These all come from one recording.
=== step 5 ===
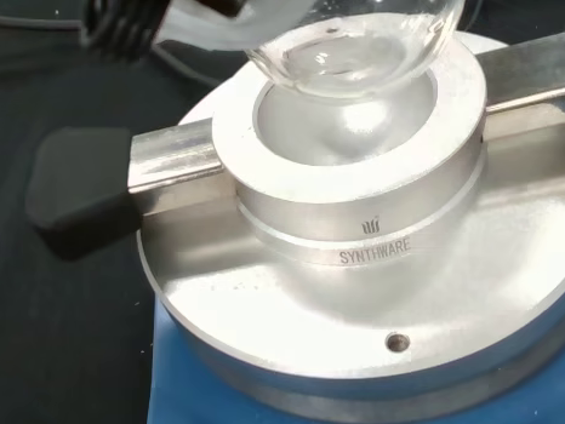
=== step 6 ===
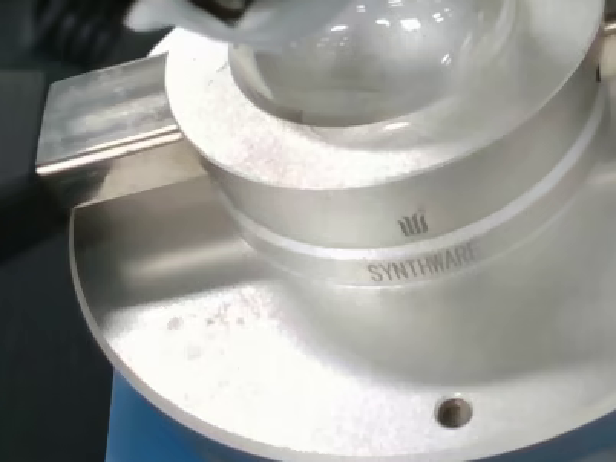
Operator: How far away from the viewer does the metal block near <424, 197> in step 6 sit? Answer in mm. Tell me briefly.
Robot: Depth: 145mm.
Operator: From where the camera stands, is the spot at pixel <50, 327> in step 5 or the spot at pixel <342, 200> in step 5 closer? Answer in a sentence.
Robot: The spot at pixel <342, 200> in step 5 is nearer the lens.
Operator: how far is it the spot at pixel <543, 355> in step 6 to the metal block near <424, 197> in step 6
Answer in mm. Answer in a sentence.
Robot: That's roughly 31mm.
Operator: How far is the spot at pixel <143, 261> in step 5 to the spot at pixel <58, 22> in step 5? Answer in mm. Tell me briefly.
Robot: Just about 332mm.
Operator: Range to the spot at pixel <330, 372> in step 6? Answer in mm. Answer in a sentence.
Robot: The spot at pixel <330, 372> in step 6 sits about 155mm away.
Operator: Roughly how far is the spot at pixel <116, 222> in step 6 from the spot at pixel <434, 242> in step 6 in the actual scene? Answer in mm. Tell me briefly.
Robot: approx 69mm
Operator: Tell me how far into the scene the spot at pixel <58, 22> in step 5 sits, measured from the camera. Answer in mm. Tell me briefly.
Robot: Approximately 502mm.
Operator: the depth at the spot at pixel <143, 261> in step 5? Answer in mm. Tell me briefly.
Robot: Looks like 223mm.
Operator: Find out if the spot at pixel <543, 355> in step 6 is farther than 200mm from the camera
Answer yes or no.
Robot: no
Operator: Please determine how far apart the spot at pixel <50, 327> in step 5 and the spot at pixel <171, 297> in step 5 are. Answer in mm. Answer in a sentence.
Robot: That's roughly 148mm.
